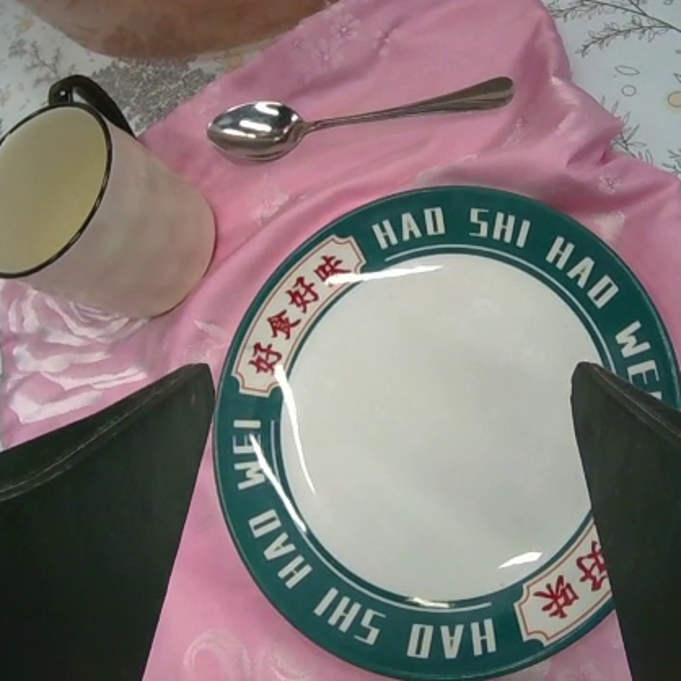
Operator: To reach the lettered plate at (401, 478), which vertical direction in the picture must the pale mug at (79, 215) travel?
Robot: down
Operator: To be horizontally centred in the wrist-camera photo, does the pale mug at (79, 215) need to move right or left?
Robot: right
Operator: Is the pale mug at (79, 215) too big across to fit between gripper fingers set to 6 cm? (yes/no)
Robot: yes
Operator: For a robot that picked up the lettered plate at (401, 478), which way would it carry it to reach the pale mug at (79, 215), left or right in the frame?
Robot: left
